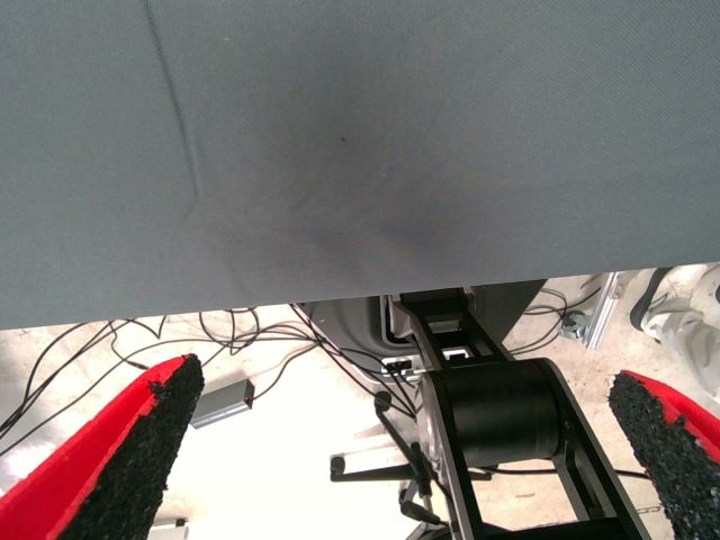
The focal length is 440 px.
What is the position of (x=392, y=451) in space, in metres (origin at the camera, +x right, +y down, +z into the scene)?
(0.090, 0.652, 1.604)

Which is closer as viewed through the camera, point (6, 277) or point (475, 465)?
point (6, 277)

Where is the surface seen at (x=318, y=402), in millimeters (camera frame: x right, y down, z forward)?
(-160, 421, 1440)

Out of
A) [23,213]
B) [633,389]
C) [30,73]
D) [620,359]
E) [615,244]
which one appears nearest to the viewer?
[633,389]

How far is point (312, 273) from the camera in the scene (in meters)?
0.229

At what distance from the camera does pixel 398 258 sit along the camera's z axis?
23.0 cm

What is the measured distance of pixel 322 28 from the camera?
0.565 ft

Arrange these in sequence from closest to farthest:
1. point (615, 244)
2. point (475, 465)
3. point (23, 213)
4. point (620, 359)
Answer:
point (23, 213) → point (615, 244) → point (475, 465) → point (620, 359)

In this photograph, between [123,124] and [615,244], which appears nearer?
[123,124]

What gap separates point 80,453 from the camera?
0.065 meters

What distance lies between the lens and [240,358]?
132.0cm

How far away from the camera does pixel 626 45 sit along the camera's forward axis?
0.187 m

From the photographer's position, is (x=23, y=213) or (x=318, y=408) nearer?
(x=23, y=213)

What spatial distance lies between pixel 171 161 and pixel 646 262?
25.6cm

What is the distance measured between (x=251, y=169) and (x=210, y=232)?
0.038m

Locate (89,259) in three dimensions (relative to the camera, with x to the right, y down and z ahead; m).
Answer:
(-0.136, -0.007, 0.212)

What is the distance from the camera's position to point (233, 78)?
17.7cm

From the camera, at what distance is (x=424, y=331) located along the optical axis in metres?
0.734

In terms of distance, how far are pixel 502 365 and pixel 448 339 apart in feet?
0.911

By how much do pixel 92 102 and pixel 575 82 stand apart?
206 millimetres

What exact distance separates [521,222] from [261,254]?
0.441ft

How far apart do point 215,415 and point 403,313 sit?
2.726 ft

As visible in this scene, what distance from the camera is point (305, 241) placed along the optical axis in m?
0.219
